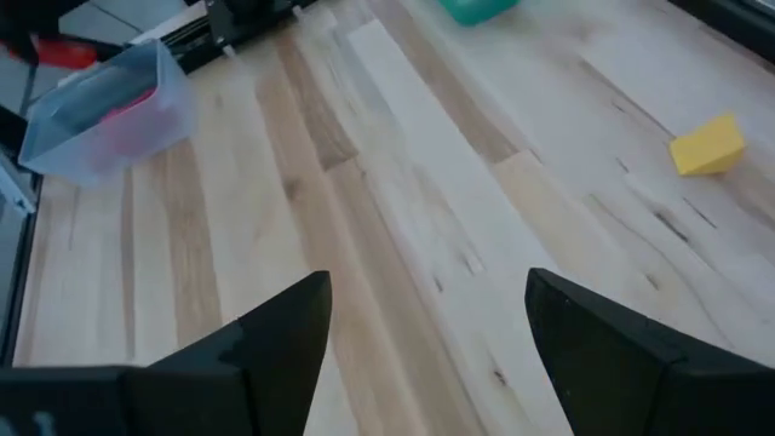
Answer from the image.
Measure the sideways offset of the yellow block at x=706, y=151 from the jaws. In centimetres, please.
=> 20.7 centimetres to the right
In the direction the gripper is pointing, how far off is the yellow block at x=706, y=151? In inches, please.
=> 6.9 inches
